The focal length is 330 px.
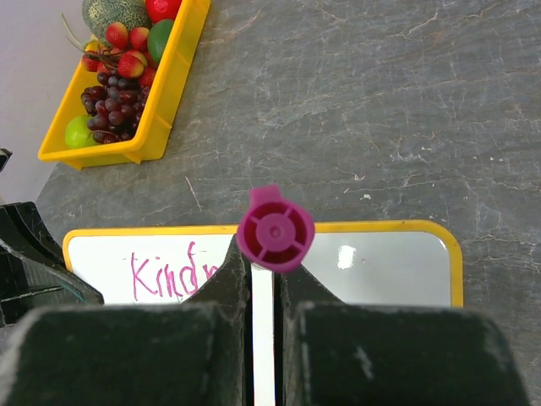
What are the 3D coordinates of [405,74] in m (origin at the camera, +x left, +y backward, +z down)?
(-0.157, -0.378, -0.148)

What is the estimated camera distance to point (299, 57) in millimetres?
464

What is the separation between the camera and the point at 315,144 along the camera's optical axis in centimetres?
39.5

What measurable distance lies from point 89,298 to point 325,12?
472mm

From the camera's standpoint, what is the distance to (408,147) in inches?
13.48

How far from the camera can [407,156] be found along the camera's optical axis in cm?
33.9

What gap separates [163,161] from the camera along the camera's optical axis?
50.4 centimetres

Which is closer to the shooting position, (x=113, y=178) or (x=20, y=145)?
(x=113, y=178)

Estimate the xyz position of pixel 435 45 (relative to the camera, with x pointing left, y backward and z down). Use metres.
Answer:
(-0.192, -0.376, -0.182)

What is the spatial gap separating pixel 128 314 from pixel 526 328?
1.019 feet

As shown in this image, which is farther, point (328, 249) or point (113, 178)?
point (113, 178)

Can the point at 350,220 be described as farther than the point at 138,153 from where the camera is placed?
No

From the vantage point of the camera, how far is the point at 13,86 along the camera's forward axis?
0.611 m

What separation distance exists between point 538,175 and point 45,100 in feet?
2.622

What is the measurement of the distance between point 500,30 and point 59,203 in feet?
2.267

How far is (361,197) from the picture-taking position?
13.54 inches

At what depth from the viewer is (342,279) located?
0.642 ft
